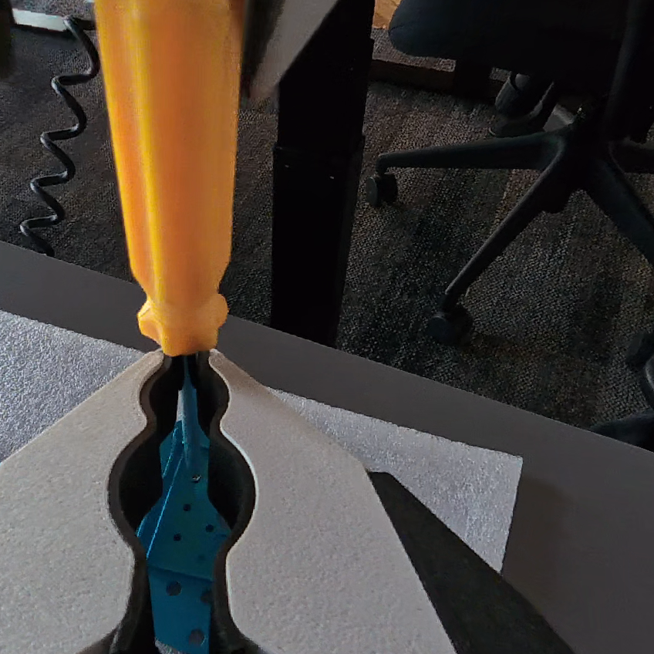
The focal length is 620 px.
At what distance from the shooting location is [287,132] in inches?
25.18

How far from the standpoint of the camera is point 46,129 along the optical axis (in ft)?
5.17

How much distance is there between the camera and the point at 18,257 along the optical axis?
25.6 cm

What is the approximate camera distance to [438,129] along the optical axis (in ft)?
5.31

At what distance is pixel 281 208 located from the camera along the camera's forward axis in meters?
0.70
